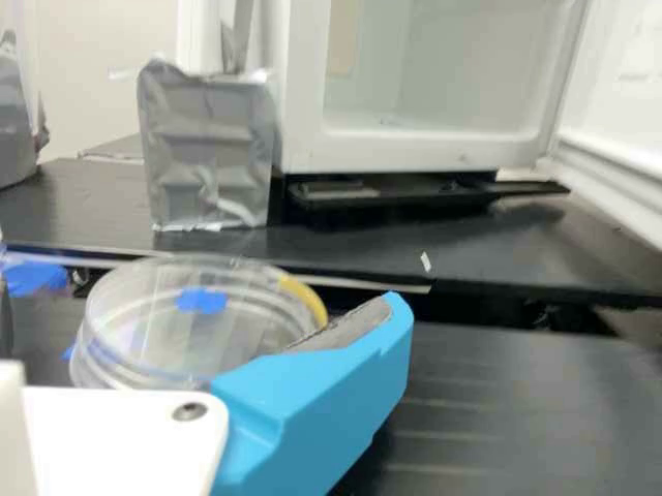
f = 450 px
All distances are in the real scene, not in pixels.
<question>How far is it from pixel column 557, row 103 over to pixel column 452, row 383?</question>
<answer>About 41.4 centimetres</answer>
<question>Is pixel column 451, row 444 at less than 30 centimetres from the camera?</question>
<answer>Yes</answer>
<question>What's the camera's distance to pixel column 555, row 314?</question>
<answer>About 55.1 centimetres</answer>
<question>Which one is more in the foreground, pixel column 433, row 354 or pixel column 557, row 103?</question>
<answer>Pixel column 433, row 354</answer>
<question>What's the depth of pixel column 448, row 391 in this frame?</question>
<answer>About 18.5 centimetres</answer>
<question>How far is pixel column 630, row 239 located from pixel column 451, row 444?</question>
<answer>About 34.5 centimetres</answer>
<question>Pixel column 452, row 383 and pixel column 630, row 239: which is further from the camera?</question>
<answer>Pixel column 630, row 239</answer>
